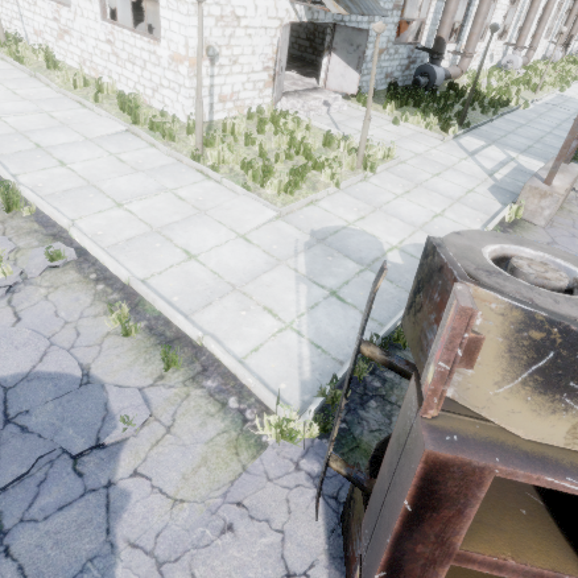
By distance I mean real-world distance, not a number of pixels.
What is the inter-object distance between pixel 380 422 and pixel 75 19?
47.9 ft

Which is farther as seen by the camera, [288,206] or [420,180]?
[420,180]

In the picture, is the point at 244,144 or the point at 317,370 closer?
the point at 317,370

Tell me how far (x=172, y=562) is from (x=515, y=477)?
2866mm

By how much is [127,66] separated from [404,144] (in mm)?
8435

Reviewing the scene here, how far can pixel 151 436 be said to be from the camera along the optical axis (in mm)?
4474

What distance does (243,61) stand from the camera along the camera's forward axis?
37.1 ft

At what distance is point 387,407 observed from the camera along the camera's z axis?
198 inches

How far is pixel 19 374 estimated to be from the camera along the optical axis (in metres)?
4.81

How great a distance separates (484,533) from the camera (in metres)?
2.47

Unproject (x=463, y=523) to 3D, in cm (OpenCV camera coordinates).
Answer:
(91, 120, 228)

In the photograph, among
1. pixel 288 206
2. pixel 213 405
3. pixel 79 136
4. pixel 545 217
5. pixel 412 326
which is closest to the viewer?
pixel 412 326

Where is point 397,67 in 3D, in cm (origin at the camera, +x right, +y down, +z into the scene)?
(489, -992, 1761)

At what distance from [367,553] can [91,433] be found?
282 centimetres

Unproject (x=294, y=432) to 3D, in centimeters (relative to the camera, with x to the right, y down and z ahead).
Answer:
(8, 140, 443)

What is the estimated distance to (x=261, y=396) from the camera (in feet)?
16.0

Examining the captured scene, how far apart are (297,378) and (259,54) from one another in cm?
1014

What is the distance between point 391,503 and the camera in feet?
8.33

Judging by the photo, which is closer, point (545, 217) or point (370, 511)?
point (370, 511)

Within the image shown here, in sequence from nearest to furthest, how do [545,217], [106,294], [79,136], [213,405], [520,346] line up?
[520,346] < [213,405] < [106,294] < [545,217] < [79,136]

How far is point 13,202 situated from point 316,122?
8322 mm

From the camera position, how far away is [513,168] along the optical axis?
468 inches

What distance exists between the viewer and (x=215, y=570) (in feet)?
12.1
